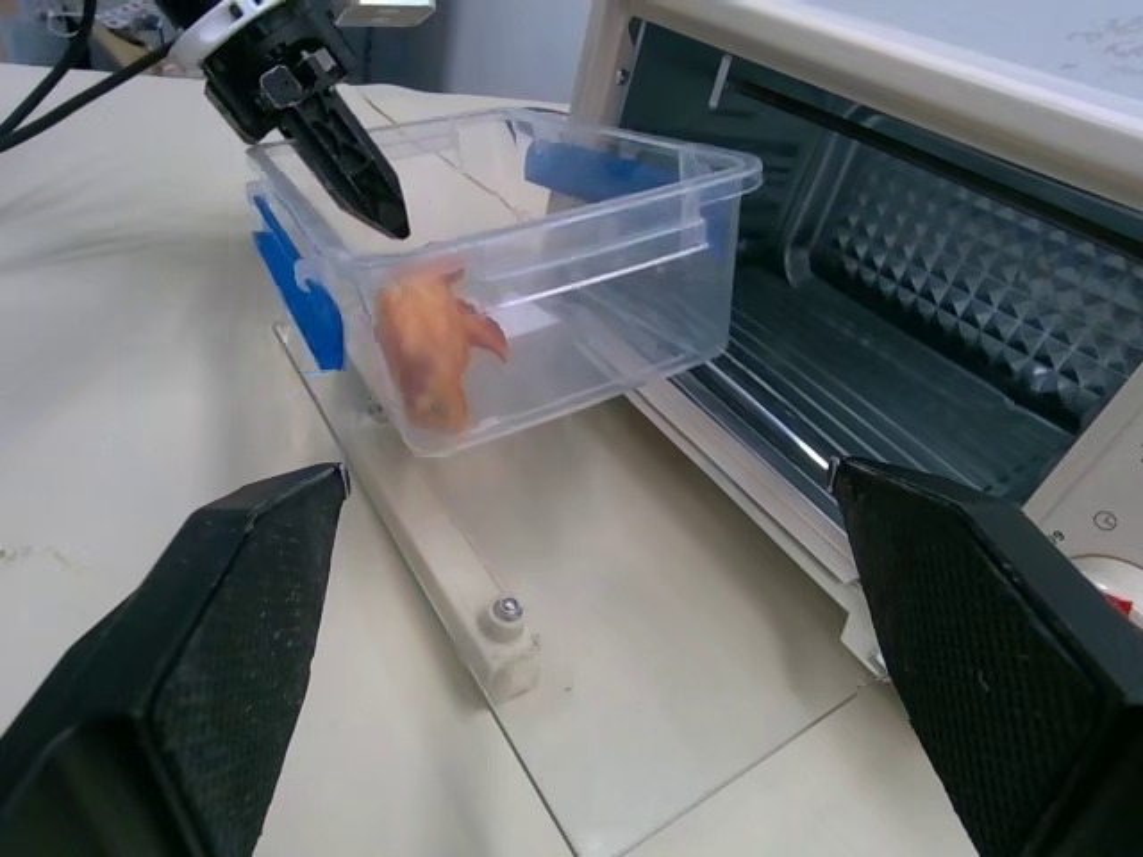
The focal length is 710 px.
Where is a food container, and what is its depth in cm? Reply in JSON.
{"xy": [561, 275], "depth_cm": 20.8}
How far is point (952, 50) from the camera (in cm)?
20.2
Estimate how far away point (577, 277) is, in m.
0.21
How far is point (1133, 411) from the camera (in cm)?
18.2
